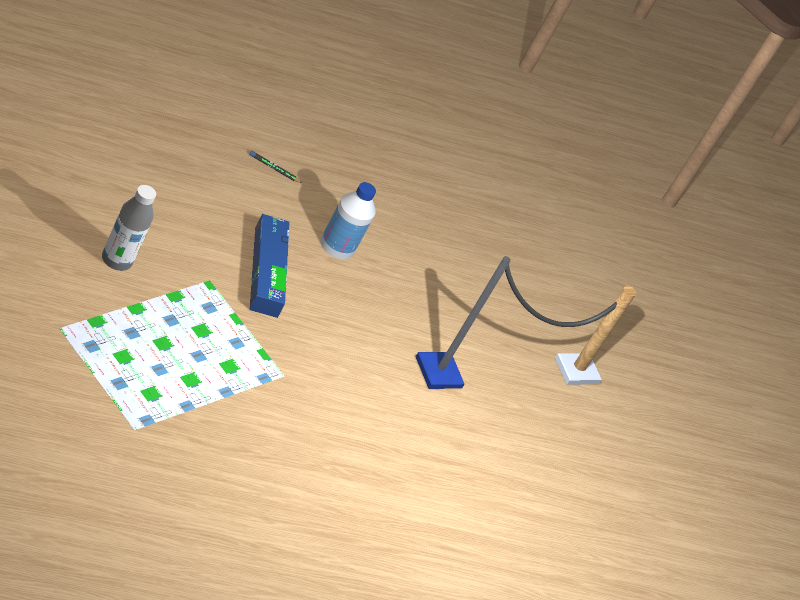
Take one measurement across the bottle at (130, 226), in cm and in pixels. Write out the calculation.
True span ~ 4.9 cm
Endpoints: (116, 220), (145, 233)
Span in pixels = sqrt((145 - 116)**2 + (233 - 220)**2) = 32 px
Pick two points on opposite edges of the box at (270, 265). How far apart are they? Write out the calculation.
True span ~ 5.4 cm
Endpoints: (253, 264), (286, 267)
Span in pixels = sqrt((286 - 253)**2 + (267 - 264)**2) = 33 px
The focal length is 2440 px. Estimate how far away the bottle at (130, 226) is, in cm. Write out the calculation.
Depth = focal length * true span / span in pixels = 2440 * 4.9 / 32 = 373.6 cm
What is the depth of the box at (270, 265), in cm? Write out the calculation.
Depth = focal length * true span / span in pixels = 2440 * 5.4 / 33 = 399.3 cm
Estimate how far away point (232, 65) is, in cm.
427.1
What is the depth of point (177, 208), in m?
3.976
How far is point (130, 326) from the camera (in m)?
3.760
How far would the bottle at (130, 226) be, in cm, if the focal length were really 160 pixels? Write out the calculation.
Depth = focal length * true span / span in pixels = 160 * 4.9 / 32 = 24.5 cm
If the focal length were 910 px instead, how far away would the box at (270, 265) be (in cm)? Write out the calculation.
Depth = focal length * true span / span in pixels = 910 * 5.4 / 33 = 148.9 cm
